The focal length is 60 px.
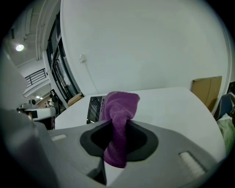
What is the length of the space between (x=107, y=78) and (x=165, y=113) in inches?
21.05

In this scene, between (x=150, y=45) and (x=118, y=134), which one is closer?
(x=118, y=134)

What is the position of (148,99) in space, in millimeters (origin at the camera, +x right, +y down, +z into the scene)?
(152, 31, 256)

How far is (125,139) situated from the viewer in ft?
0.285

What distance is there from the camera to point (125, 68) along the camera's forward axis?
17.59 inches

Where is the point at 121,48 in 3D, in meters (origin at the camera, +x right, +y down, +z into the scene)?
(0.023, -0.355, 0.375)

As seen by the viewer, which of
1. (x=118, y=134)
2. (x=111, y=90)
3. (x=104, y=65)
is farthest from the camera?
(x=111, y=90)

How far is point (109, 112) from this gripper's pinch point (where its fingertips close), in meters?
0.017

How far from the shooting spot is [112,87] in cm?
58.3

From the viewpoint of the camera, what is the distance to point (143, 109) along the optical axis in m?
0.212

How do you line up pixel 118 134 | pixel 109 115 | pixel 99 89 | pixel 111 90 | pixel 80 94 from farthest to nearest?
pixel 80 94 → pixel 99 89 → pixel 111 90 → pixel 109 115 → pixel 118 134

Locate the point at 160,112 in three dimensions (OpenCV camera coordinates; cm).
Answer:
(15.0, 6.9, 16.8)

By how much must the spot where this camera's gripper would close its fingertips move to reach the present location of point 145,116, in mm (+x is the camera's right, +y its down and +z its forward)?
(103, 30, 74)

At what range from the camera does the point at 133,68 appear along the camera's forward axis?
1.380 feet

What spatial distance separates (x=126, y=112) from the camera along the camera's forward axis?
3.89 inches

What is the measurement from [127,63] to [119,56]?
0.291ft

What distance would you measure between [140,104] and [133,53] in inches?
14.85

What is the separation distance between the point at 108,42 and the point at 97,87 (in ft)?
1.634

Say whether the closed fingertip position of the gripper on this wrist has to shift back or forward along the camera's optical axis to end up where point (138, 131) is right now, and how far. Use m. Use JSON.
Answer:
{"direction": "back", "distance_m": 0.041}

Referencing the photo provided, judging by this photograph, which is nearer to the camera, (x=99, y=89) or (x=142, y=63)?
(x=142, y=63)

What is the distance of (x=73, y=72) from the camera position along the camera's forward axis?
0.690m

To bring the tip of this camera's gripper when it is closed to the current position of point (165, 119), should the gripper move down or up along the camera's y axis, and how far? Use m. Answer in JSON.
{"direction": "down", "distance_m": 0.030}

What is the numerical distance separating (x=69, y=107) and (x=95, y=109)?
72.2 centimetres

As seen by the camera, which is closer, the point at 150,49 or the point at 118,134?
the point at 118,134

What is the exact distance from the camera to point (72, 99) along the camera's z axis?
0.752 meters

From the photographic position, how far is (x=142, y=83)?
45.1 centimetres

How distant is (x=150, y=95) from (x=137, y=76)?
8.93 inches
